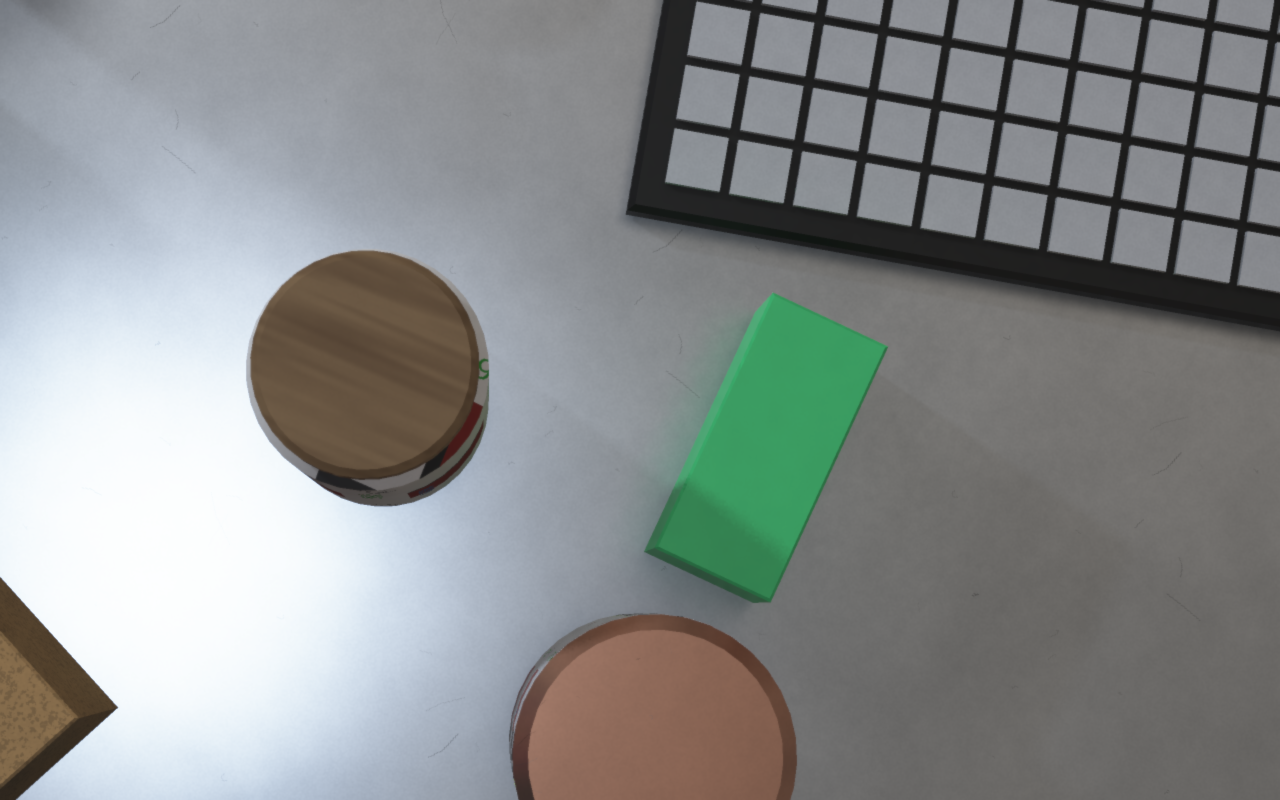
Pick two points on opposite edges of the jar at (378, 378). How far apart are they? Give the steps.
Real size: about 6.2 cm
Edges: (246, 378), (488, 378)
Size in pixels = 488 - 246 = 242 px
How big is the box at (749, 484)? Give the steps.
Real size: about 8.0 cm
Edges: (705, 580), (827, 318)
Size in pixels = sqrt((827 - 705)^2 + (580 - 318)^2) = 289 px
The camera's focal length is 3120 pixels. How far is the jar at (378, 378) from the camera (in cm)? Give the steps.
Depth = focal length * real size / size in pixels = 3120 * 6.2 / 242 = 79.9 cm
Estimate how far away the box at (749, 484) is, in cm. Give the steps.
Depth = focal length * real size / size in pixels = 3120 * 8.0 / 289 = 86.4 cm
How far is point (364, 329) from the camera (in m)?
0.770
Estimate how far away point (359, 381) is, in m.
0.769
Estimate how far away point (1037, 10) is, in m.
0.917
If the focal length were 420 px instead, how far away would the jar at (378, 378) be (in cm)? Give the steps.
Depth = focal length * real size / size in pixels = 420 * 6.2 / 242 = 10.8 cm
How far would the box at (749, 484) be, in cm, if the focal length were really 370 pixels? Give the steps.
Depth = focal length * real size / size in pixels = 370 * 8.0 / 289 = 10.2 cm
